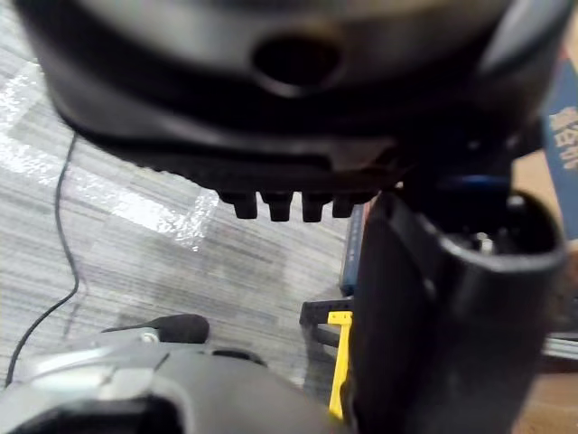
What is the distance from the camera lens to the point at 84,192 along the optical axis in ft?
1.786

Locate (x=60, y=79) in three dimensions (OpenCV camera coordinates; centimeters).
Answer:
(-4.8, -3.1, 5.4)

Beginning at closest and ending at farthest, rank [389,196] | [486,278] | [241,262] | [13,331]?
1. [486,278]
2. [389,196]
3. [13,331]
4. [241,262]

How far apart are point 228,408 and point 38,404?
44 millimetres

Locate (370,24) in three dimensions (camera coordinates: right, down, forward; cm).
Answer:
(0.9, -2.8, 3.7)

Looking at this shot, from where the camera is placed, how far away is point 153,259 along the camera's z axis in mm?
581

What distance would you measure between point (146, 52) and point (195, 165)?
22mm

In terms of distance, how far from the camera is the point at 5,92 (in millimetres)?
515

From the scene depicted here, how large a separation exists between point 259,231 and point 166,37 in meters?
0.680

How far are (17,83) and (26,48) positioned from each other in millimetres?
89

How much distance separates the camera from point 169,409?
62 millimetres

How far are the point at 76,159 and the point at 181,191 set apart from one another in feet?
0.669

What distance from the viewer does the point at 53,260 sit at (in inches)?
19.76

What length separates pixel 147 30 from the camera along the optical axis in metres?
0.045

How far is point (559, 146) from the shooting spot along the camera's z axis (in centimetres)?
41.0

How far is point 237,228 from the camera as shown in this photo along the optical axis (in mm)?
689

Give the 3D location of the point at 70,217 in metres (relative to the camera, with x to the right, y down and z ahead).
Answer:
(-0.448, -0.027, 0.526)

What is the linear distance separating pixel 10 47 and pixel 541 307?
89.5cm

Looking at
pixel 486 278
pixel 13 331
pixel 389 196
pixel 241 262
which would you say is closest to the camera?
pixel 486 278

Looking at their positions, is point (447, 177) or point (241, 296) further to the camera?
point (241, 296)

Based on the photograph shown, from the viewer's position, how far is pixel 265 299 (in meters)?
0.691

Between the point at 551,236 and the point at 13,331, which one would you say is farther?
the point at 13,331

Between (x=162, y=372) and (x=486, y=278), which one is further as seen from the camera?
(x=162, y=372)
